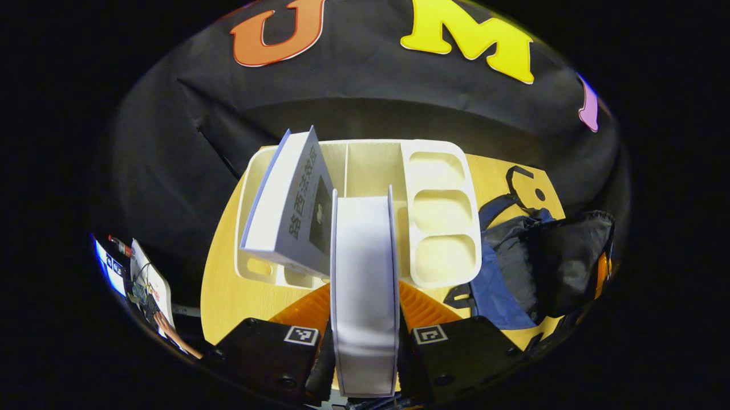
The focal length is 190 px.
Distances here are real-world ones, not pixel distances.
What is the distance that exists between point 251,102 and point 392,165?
0.459m

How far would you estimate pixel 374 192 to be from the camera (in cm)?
37.7

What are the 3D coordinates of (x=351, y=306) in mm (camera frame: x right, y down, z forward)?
(-8, 67, 92)

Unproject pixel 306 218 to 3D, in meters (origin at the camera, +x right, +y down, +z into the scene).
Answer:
(-0.058, 0.012, 0.173)

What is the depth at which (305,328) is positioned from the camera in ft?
0.212

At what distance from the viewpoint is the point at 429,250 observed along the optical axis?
213mm

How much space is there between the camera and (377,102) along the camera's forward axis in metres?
0.361

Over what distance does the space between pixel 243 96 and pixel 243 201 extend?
403 mm

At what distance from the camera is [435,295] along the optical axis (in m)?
0.290

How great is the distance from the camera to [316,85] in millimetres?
327

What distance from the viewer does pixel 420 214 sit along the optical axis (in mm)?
232

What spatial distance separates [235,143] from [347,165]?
54.1 centimetres

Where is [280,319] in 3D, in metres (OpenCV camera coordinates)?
(-0.048, 0.072, 0.075)

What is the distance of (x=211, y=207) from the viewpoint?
1.846ft

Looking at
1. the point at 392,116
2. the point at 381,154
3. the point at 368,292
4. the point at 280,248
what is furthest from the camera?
the point at 392,116

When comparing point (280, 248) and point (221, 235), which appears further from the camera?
point (221, 235)

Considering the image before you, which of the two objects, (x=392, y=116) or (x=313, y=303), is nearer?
(x=313, y=303)

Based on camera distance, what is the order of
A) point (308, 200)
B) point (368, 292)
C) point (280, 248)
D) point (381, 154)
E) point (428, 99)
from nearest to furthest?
1. point (368, 292)
2. point (280, 248)
3. point (308, 200)
4. point (381, 154)
5. point (428, 99)

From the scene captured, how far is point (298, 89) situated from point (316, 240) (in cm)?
41.7

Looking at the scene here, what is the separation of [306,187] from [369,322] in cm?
14.9

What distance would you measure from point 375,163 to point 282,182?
18.3 cm

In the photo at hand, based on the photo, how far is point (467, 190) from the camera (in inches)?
8.75
